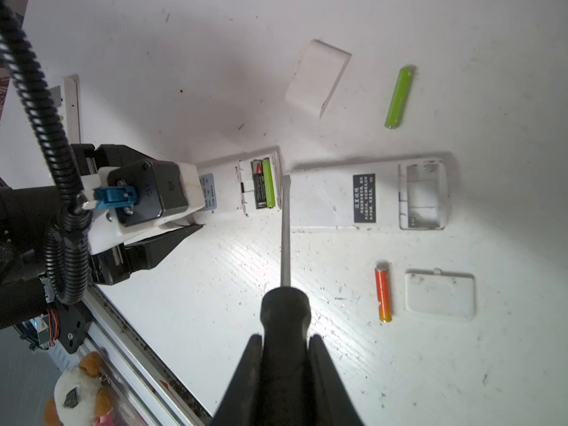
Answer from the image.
[INFO] the surface at (15, 389) distance from viewpoint (meters): 0.431
[INFO] the surface at (439, 81) distance from viewpoint (meters): 0.186
[INFO] the surface at (174, 353) distance from viewpoint (meters): 0.300
[INFO] the surface at (462, 151) distance from viewpoint (meters): 0.183
